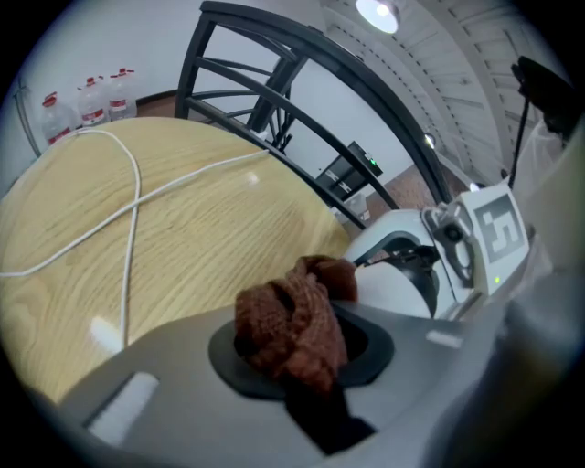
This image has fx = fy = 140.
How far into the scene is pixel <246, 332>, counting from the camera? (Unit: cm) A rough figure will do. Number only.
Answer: 7
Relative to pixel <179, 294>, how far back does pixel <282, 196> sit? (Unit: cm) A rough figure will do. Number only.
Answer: 12
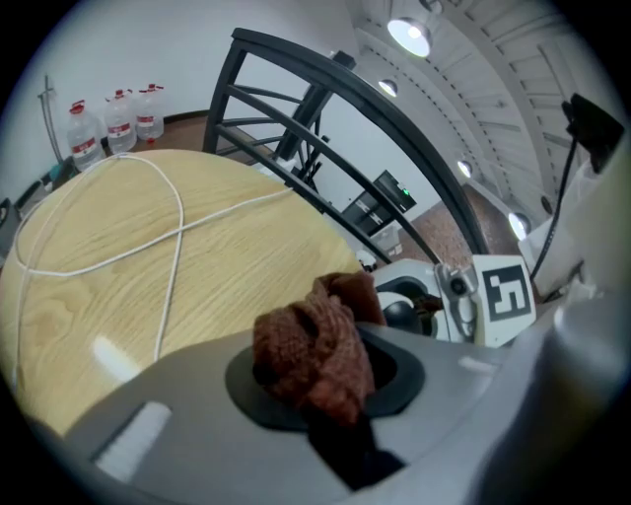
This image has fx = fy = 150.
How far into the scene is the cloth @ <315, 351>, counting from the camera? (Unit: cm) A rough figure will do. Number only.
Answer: 7
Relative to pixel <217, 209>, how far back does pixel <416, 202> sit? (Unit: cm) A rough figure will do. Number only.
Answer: 326
